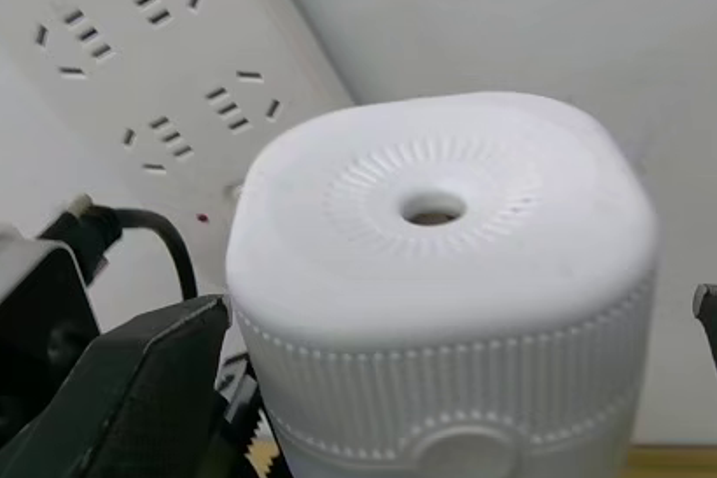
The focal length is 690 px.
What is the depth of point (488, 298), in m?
0.08
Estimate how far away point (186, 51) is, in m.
0.20
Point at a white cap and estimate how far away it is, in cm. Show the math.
Location: (441, 263)
Edge pixels: (244, 334), (651, 289)
Apparent size = √((651 − 244)² + (334 − 289)²) = 409 px
Physical size ≈ 4.8 cm
Distance = focal length × physical size ÷ apparent size = 690 × 4.8 ÷ 409 = 8.1 cm
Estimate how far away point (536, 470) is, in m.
0.09
